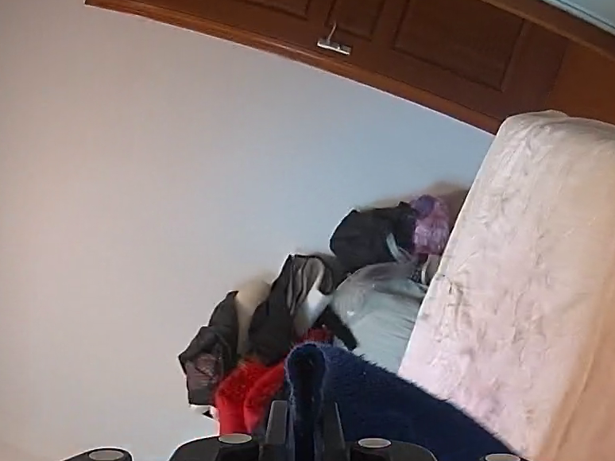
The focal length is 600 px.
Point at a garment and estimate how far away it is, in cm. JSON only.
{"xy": [210, 358], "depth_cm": 232.2}
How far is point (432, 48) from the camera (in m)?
2.29
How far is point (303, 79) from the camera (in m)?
2.43
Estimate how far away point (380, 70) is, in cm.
234.7
